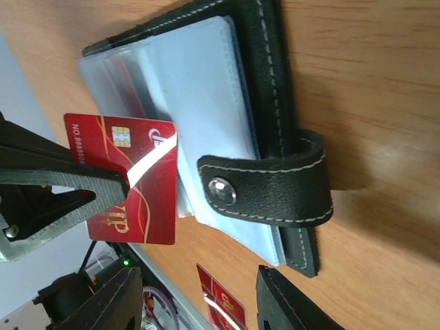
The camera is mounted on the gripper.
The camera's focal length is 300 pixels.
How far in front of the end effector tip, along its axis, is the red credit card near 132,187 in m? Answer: 0.070 m.
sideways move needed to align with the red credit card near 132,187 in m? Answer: 0.036 m left.
